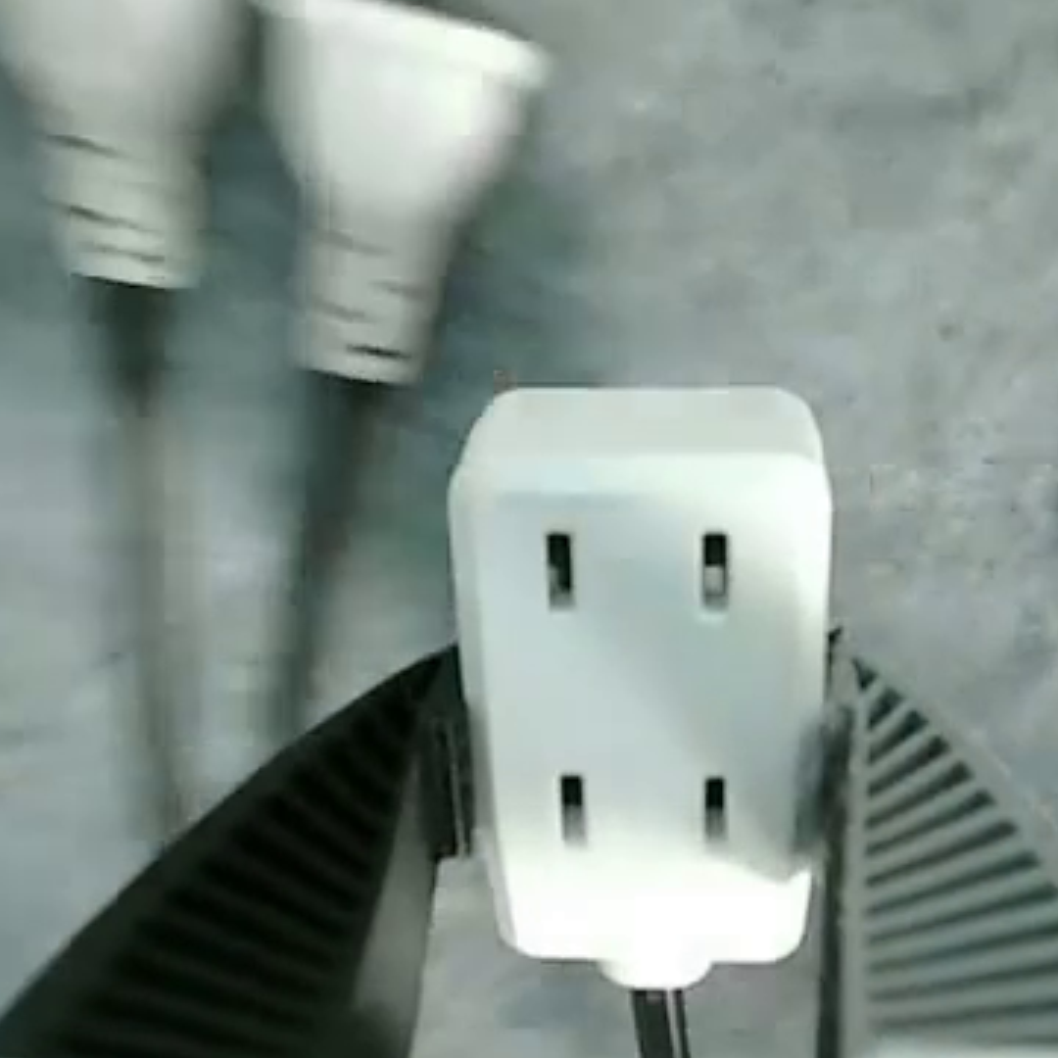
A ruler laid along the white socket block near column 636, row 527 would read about 2.4 inches.
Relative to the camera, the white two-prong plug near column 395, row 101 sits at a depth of 6.7 inches.
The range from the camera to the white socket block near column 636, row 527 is 4.5 inches.
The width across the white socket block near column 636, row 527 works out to 1.3 inches.
